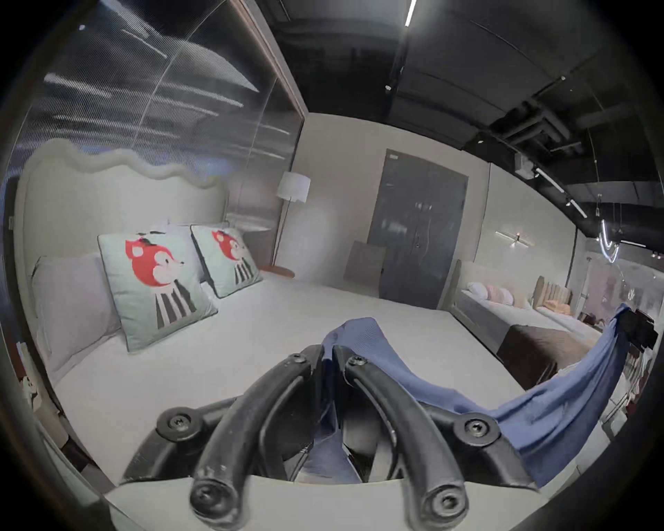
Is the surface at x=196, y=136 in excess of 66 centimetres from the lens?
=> yes
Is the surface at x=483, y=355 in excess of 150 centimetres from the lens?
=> no
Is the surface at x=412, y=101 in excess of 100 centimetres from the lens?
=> yes
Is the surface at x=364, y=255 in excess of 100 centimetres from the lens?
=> yes
